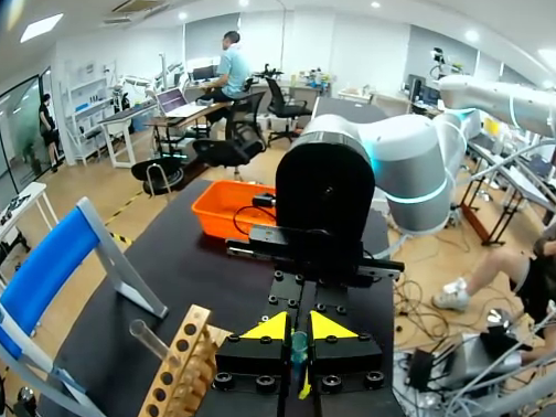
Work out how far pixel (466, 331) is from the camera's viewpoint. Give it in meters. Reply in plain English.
From the lens, pixel (466, 331) is about 0.997 meters away.
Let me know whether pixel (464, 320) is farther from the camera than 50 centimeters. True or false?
True
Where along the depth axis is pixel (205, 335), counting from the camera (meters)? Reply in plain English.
The range from the camera to pixel (205, 335) is 0.366 meters.
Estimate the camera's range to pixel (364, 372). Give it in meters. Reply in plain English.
Relative to the camera, pixel (364, 372) sits at a depth of 0.065 meters.
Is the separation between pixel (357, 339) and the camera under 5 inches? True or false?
True
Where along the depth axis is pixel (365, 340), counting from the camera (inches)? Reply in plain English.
Along the camera's viewing axis, pixel (365, 340) is 2.9 inches out.
